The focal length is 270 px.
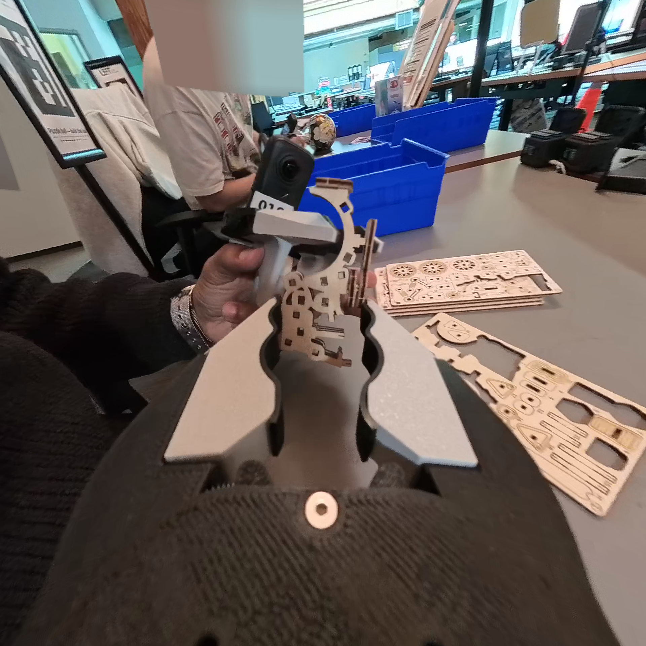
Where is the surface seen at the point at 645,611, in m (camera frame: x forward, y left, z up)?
(0.122, -0.145, -0.130)

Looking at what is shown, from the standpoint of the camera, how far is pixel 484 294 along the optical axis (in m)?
0.28

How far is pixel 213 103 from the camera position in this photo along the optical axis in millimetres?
763

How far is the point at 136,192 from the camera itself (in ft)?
2.78

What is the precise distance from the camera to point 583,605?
0.139 feet

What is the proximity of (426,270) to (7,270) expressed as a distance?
1.456 feet

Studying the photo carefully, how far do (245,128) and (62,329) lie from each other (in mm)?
874

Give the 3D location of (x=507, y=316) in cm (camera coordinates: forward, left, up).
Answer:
(27.1, -18.5, 0.7)

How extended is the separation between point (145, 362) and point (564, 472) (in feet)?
1.23

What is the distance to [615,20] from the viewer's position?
2970 millimetres

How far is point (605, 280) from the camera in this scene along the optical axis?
0.28m

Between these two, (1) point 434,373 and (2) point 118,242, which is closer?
(1) point 434,373

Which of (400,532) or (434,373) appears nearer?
(400,532)

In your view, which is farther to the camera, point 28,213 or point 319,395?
point 28,213

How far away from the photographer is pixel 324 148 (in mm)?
1094

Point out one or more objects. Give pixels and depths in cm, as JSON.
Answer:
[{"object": "grey table", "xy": [524, 216], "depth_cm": 42.2}, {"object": "punched-out flat plywood parts sheet", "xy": [524, 402], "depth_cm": 20.2}]

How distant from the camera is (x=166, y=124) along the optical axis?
73.1 centimetres

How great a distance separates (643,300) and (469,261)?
155 mm
